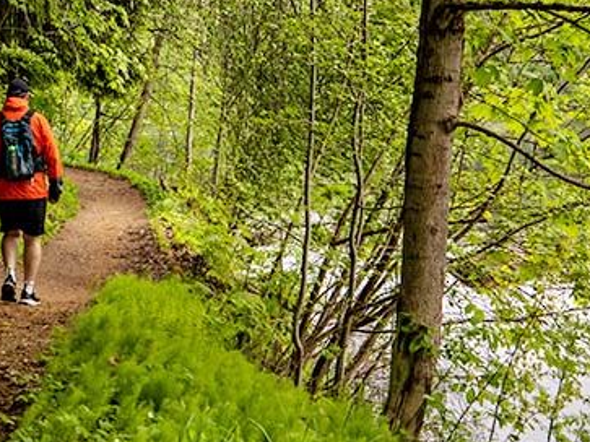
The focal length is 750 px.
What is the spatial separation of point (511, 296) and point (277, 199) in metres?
3.48

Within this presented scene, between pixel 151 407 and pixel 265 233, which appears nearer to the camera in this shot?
pixel 151 407

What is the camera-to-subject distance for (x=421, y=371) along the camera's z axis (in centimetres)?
523

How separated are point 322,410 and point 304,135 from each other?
5.06 meters

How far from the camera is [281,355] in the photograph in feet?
33.6

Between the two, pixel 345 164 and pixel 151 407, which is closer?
pixel 151 407

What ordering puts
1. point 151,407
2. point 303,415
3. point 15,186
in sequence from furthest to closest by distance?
point 15,186 > point 303,415 > point 151,407

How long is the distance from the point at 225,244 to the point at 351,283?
238cm

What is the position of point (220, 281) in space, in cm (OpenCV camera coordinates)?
(-109, 87, 1094)

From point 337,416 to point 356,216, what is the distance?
262 centimetres

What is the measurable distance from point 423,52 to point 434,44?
9 centimetres

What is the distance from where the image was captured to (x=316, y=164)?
1007 cm

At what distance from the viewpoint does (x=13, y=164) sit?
7.11 metres

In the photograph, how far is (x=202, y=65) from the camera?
20492 mm

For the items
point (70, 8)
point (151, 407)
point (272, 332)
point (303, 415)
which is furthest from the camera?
point (70, 8)

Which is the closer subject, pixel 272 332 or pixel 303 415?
pixel 303 415

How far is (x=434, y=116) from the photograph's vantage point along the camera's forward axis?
4.88 metres

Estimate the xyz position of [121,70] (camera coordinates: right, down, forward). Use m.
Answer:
(-3.03, -2.61, 12.79)

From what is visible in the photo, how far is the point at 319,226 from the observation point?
998 centimetres

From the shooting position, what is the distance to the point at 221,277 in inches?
419

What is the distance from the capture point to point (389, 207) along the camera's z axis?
1056 centimetres

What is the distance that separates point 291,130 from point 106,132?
2197 centimetres

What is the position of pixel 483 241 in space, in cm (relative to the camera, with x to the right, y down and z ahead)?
(242, 25, 993)
